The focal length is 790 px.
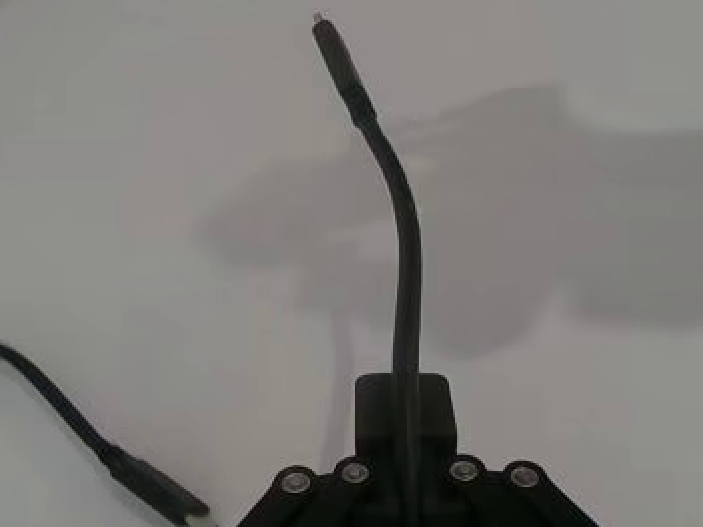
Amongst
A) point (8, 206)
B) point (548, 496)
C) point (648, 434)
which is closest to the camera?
point (548, 496)

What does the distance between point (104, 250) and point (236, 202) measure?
0.053m

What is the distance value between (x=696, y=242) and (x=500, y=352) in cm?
7.4

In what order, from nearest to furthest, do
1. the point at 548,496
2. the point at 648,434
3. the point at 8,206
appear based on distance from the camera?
the point at 548,496 → the point at 648,434 → the point at 8,206

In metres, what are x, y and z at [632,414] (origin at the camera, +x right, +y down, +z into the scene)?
(0.077, 0.041, 0.211)

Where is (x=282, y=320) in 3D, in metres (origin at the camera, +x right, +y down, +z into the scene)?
(-0.022, 0.019, 0.256)

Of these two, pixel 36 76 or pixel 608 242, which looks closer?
pixel 608 242

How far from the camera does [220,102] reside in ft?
1.153

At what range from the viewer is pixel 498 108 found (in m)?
0.305

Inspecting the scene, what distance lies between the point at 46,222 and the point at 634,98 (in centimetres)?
23.4

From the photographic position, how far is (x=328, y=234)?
0.279m

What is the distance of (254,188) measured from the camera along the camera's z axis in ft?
1.002

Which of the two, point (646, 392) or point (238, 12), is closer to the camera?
point (646, 392)

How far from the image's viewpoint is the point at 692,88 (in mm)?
293

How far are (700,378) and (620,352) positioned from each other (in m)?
0.023

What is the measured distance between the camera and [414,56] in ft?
1.116

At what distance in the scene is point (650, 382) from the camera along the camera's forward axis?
0.709ft

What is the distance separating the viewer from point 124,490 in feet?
0.763

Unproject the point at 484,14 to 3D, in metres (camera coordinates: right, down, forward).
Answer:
(0.059, -0.109, 0.351)

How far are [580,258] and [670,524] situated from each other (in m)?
0.089

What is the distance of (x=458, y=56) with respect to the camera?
0.333m

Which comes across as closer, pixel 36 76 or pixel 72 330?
pixel 72 330

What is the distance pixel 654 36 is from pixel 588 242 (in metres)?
0.116
